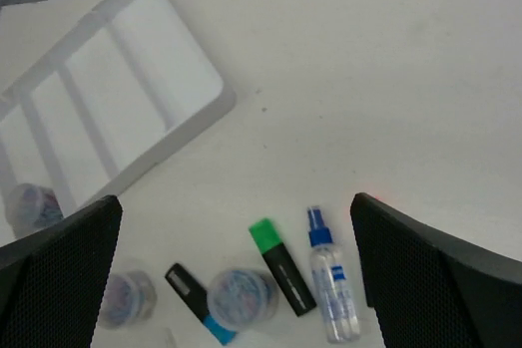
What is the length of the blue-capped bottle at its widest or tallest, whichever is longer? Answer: 12.9 cm
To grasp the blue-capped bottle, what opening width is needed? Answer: 3.0 cm
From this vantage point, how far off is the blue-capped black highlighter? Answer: 44.0 cm
